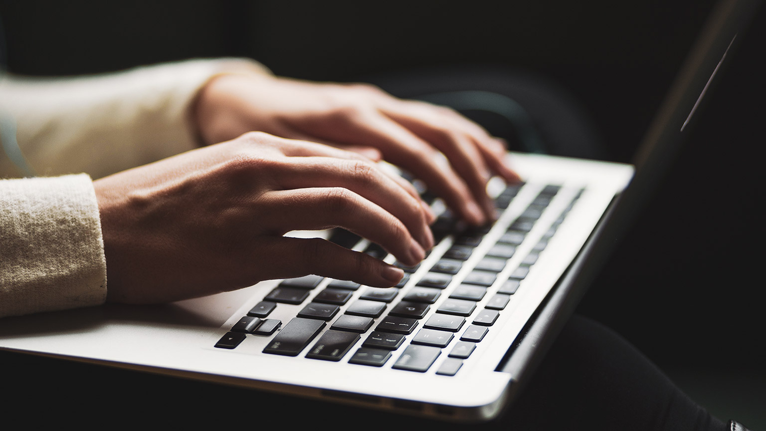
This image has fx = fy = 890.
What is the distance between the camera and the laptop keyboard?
~18.0 inches.
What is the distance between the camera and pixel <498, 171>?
~25.2 inches.
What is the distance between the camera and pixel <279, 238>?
~17.8 inches.
